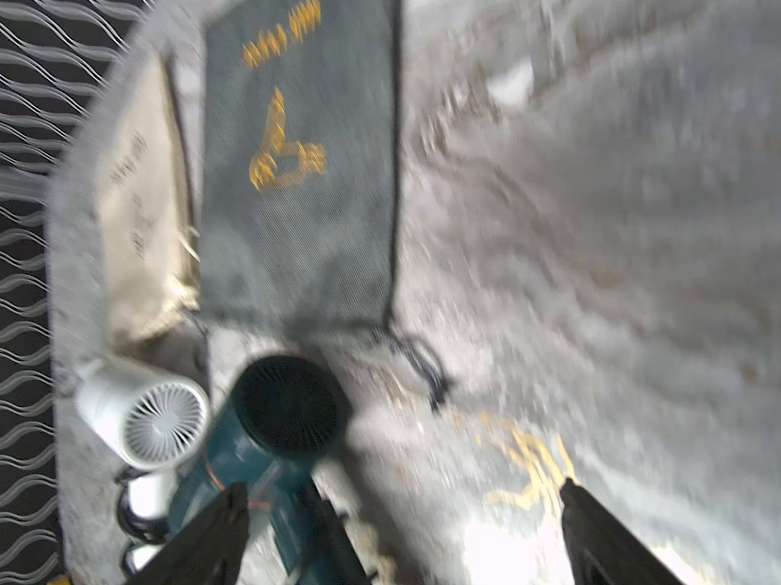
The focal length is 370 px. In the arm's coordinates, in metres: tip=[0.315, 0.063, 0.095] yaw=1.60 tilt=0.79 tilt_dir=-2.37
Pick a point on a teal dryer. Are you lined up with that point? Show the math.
Teal dryer: pixel (262, 435)
Spot straight below the gripper: (518, 437)
Error right in the image ≈ -0.105 m
Error up in the image ≈ -0.002 m
Image right, in the arm's axes = (cos(yaw), sin(yaw)) = (cos(1.60), sin(1.60)) = (-0.029, 1.000)
Image up, in the arm's axes = (-sin(yaw), cos(yaw)) = (-1.000, -0.029)
Move = error right * image right + error up * image up = -0.105 * (-0.029, 1.000) + (-0.002) * (-1.000, -0.029) = (0.005, -0.105) m
Target = tip + move = (0.315, 0.063) + (0.005, -0.105) = (0.320, -0.042) m
Length of the move = sqrt(0.005^2 + (-0.105)^2) = 0.105 m
Lined up (within 0.02 m)? 0.105 >= 0.02, so no
